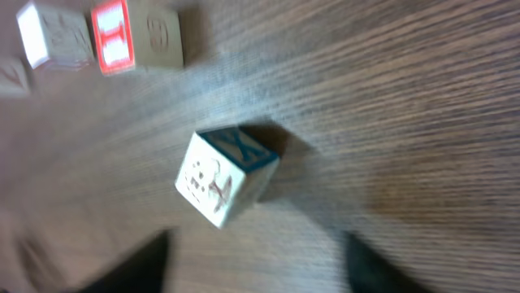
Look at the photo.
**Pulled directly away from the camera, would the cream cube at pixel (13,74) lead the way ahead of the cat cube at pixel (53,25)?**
Yes

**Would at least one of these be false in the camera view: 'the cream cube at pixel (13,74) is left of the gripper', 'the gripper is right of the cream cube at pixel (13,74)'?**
No

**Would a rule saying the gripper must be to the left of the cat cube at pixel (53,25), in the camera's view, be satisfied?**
No

